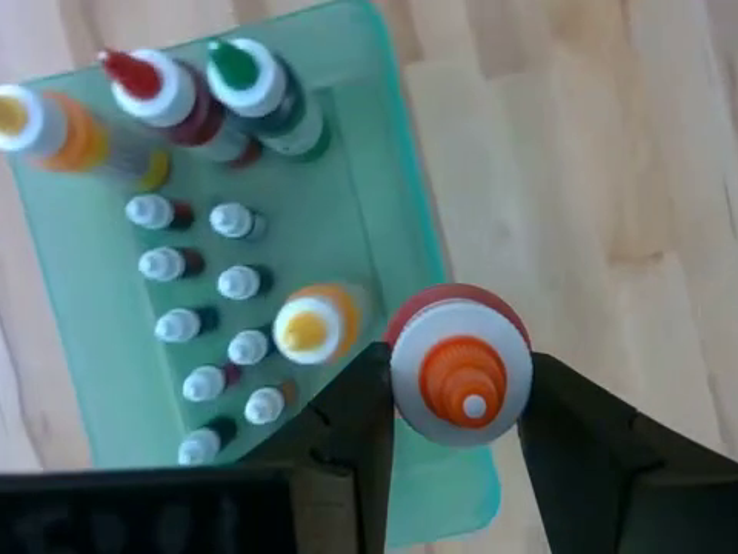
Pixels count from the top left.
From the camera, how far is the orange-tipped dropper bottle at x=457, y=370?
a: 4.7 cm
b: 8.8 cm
b: 8.8 cm
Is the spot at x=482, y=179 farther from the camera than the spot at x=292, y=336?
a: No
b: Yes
b: Yes
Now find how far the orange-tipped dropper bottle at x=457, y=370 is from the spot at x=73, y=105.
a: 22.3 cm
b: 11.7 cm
a: 22.3 cm
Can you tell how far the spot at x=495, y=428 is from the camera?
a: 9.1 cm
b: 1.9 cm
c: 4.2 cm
a: 9.1 cm
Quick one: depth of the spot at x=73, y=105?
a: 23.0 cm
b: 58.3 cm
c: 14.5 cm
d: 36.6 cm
a: 23.0 cm
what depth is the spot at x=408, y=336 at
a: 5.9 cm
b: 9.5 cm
b: 9.5 cm
